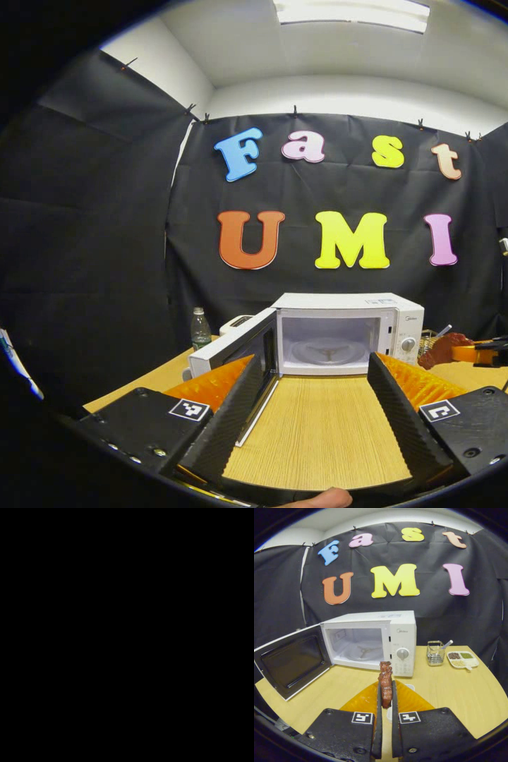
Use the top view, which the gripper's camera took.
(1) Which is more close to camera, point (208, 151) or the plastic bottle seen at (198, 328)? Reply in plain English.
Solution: The plastic bottle seen at (198, 328) sits closer.
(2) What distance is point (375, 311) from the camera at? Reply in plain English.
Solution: It's about 47 cm away.
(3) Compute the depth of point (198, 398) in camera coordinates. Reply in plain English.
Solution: That's 8 cm.
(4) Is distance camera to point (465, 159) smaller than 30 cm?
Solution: No
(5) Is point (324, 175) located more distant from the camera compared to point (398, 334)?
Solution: Yes
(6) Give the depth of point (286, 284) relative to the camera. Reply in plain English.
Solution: Depth: 94 cm.
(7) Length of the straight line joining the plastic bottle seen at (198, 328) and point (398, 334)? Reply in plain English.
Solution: Somewhere around 53 cm.
